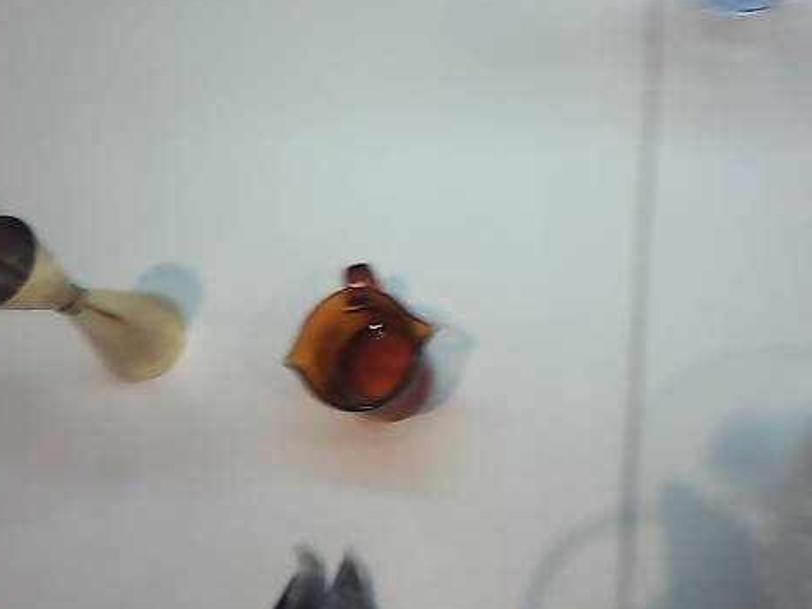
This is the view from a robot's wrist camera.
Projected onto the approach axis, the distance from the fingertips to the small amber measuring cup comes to 26.9 cm.
